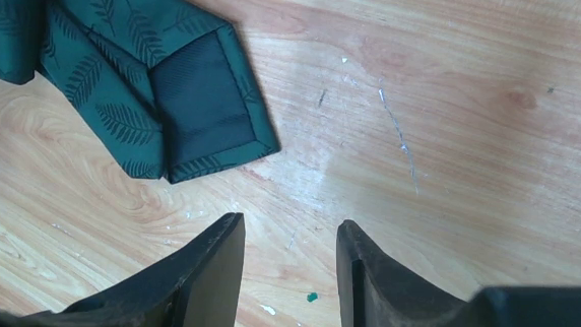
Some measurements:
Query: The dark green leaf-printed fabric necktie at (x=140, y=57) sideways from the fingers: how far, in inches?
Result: Left: 2.8 in
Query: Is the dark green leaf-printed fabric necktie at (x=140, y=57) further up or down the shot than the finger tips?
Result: Up
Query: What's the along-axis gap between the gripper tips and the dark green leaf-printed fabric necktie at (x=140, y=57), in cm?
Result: 8.7 cm
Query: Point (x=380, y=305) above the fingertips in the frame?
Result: No
